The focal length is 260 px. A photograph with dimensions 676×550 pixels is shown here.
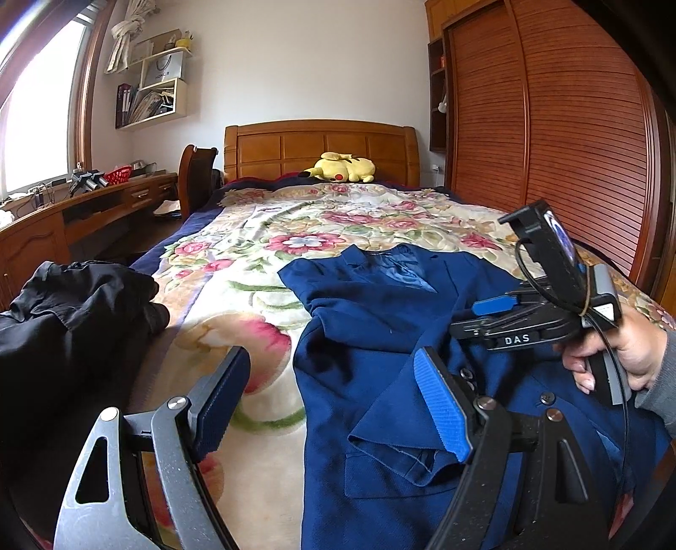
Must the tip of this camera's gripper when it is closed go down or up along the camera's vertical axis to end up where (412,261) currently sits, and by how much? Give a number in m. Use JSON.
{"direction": "up", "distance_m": 0.082}

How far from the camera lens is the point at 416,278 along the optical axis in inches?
17.40

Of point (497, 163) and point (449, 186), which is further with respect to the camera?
point (449, 186)

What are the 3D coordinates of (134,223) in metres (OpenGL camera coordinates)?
(-1.138, 0.354, -1.160)

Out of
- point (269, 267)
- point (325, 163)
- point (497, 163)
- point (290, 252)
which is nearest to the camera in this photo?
point (269, 267)

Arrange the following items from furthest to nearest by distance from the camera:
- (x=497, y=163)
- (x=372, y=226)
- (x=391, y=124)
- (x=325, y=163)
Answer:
(x=391, y=124) > (x=325, y=163) > (x=497, y=163) > (x=372, y=226)

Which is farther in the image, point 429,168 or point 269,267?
point 429,168

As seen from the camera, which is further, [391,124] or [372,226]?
[391,124]

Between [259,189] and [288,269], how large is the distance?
1157mm

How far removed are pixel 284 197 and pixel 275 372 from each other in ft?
3.991

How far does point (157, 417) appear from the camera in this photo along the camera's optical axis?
63 millimetres

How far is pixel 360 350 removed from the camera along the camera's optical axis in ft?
0.903

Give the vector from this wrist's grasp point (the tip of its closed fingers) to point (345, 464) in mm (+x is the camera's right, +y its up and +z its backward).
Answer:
(10, -91, -21)

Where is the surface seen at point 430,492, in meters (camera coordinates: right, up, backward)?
(0.066, -0.139, -0.124)

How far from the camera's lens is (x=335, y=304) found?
321 mm

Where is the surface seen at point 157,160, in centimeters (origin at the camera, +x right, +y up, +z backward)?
(-133.2, 94.5, -150.5)

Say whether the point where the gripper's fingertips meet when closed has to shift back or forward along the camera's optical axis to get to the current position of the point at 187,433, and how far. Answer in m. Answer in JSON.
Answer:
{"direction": "back", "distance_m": 0.068}

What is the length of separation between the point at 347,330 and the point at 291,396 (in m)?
0.092

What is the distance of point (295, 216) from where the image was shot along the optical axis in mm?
946

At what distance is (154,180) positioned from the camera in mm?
1270

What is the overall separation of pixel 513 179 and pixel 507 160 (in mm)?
107

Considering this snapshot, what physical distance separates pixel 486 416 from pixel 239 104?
2.050 meters

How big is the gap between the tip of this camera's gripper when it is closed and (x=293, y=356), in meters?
0.141

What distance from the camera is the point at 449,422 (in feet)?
0.232

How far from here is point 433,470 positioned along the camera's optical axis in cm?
13.6

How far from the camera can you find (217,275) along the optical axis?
0.475m

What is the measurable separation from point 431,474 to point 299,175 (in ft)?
5.008
